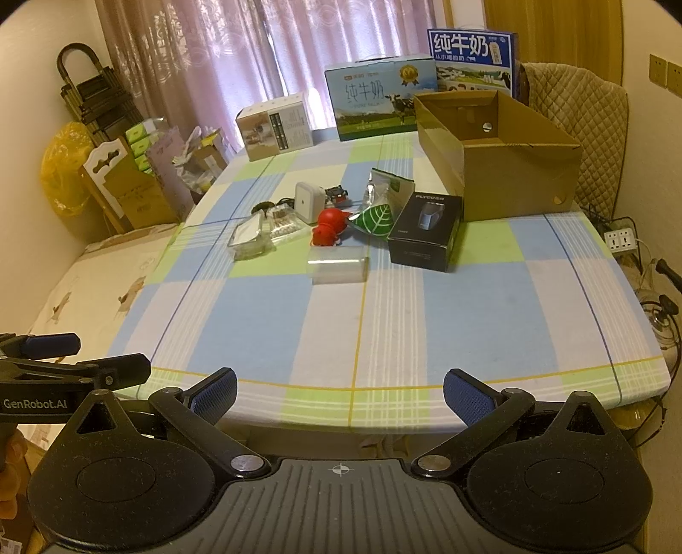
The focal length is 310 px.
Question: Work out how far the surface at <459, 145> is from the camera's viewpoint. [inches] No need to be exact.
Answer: 15 in

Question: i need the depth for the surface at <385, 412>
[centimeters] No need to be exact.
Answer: 29 cm

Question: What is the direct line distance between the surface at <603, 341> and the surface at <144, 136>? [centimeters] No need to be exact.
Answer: 182 cm

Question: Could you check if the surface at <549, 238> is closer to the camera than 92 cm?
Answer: yes

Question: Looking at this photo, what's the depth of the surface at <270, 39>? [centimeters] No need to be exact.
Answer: 123 cm

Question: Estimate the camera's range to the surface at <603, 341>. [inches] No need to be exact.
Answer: 11 in

